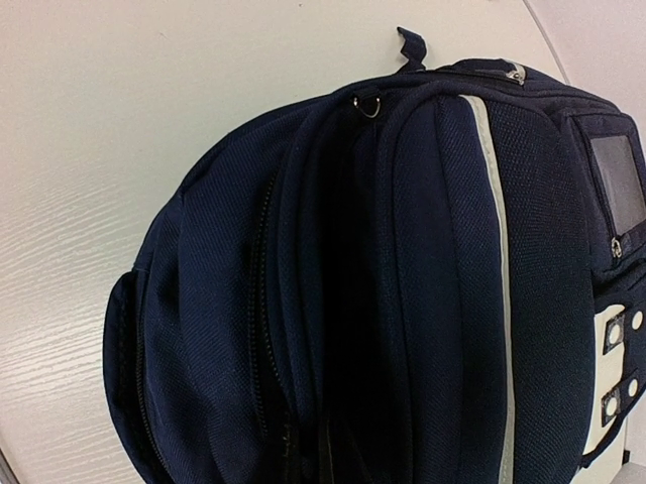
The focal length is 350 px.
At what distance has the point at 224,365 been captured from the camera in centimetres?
9.4

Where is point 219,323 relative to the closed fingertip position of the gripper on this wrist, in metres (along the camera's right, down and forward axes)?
(-0.030, -0.028, 0.003)

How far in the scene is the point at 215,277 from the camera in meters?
0.099

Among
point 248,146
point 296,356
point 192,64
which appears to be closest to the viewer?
point 296,356

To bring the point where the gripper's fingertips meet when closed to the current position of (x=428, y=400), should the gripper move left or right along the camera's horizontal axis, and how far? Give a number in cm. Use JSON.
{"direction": "right", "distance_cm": 3.2}

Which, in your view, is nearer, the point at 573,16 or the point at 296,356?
the point at 296,356

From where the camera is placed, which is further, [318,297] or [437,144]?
[437,144]

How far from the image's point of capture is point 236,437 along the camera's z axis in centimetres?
9.3

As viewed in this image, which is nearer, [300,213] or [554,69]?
[300,213]

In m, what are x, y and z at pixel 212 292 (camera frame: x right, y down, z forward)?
(-0.030, 0.015, 0.099)

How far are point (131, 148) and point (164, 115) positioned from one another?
3.2cm

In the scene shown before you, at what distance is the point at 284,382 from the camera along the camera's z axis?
8.9 centimetres

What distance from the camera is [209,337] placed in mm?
97

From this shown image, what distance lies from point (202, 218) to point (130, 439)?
103 mm

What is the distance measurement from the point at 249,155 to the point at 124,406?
0.115m

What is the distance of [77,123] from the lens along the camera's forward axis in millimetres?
191

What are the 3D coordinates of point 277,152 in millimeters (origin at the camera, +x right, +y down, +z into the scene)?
(-12, -29, 108)

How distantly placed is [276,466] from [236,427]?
33 millimetres

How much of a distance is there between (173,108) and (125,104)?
0.115 ft

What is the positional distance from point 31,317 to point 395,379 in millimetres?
222

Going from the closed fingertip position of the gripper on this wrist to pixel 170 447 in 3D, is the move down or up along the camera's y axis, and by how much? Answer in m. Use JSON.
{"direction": "down", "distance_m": 0.021}

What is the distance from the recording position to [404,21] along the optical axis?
282mm

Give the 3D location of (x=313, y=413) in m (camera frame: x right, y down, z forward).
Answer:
(-0.001, 0.045, 0.084)

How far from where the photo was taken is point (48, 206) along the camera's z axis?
0.181m

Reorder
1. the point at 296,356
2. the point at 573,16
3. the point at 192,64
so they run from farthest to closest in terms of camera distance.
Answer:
1. the point at 573,16
2. the point at 192,64
3. the point at 296,356

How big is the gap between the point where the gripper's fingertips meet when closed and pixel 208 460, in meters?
0.044

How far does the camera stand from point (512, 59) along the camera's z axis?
329 mm
